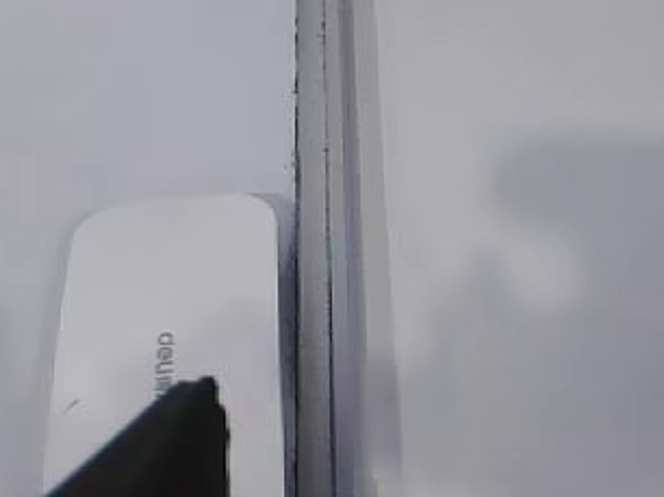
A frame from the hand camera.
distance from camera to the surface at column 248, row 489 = 28.0 cm
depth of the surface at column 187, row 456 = 10.6 cm
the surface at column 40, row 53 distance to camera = 42.6 cm
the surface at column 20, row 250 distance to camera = 37.2 cm
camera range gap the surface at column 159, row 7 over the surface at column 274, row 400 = 14.3 cm
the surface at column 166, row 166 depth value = 38.6 cm
